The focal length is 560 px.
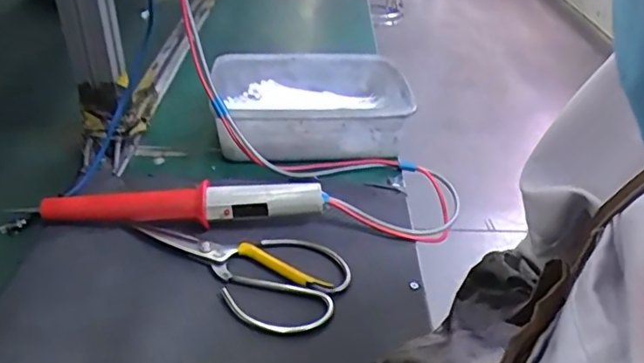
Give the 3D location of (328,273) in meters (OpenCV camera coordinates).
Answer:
(0.005, 0.078, 0.472)

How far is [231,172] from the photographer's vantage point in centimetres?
59.3

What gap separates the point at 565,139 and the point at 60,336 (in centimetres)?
36.7

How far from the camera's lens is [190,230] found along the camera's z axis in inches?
19.96

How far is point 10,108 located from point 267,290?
25.78 inches

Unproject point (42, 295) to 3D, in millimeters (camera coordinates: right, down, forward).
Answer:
(-218, 89, 440)

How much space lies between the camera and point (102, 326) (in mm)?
424

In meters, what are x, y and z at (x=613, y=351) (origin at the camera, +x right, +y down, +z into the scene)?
(0.101, 0.059, 0.192)

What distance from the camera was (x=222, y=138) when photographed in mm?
602

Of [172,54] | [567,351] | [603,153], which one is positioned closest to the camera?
[567,351]

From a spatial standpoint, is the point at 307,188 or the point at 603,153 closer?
the point at 603,153

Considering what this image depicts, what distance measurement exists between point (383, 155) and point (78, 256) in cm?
32.7

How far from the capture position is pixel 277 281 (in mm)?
461

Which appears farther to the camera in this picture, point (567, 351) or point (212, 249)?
point (212, 249)

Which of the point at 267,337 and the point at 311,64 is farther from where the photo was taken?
the point at 311,64

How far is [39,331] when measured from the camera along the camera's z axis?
415mm

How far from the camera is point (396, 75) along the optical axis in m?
0.67

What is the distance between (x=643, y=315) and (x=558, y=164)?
91 mm

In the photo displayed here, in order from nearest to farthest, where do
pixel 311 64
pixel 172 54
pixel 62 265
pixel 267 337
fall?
pixel 267 337
pixel 62 265
pixel 311 64
pixel 172 54

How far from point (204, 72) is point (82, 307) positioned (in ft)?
0.90

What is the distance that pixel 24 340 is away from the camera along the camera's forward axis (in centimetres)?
40.7

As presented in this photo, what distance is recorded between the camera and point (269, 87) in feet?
2.32

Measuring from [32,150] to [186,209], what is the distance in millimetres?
224
